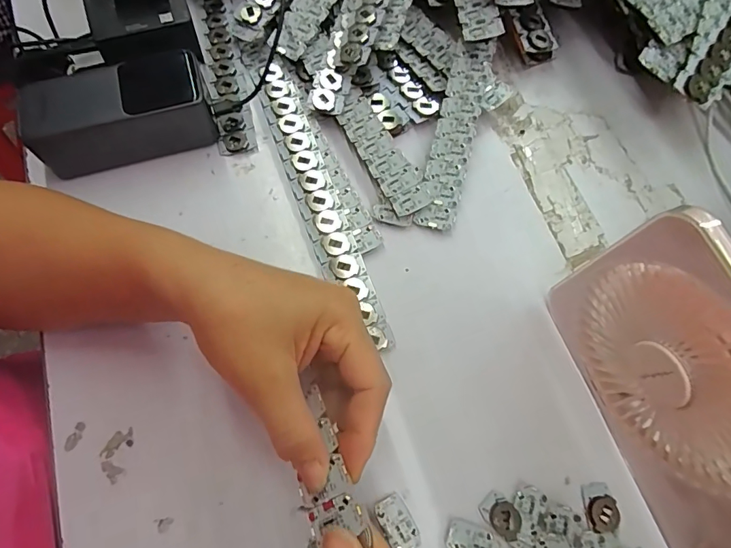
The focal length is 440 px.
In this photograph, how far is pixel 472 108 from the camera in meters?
0.35

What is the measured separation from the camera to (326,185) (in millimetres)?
330

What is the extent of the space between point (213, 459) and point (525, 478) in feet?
0.64

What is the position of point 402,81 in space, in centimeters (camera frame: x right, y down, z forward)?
(2.9, -15.9, 36.7)

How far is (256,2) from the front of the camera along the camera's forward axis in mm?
363

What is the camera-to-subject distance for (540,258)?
0.33 meters

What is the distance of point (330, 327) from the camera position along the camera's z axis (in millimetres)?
207

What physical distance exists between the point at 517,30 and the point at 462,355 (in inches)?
10.77

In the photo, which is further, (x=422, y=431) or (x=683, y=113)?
(x=683, y=113)

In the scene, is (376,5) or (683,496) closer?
(683,496)

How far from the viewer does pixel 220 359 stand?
20.3cm

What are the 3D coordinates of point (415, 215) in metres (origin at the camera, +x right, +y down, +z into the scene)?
(0.037, -0.044, 0.331)

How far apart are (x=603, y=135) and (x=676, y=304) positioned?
192 millimetres

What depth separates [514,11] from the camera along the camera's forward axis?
0.37 meters

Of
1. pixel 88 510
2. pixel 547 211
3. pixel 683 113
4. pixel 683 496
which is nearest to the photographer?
pixel 88 510

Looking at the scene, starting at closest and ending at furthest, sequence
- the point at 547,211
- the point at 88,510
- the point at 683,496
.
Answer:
the point at 88,510 → the point at 683,496 → the point at 547,211

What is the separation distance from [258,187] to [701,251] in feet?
0.90

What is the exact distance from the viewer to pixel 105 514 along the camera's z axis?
0.839 ft

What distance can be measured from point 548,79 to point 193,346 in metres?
0.36

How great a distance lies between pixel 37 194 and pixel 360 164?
0.22m

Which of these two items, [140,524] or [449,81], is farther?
[449,81]

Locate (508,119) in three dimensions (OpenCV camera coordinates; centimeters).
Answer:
(11.8, -12.8, 37.4)

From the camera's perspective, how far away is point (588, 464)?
11.29 inches
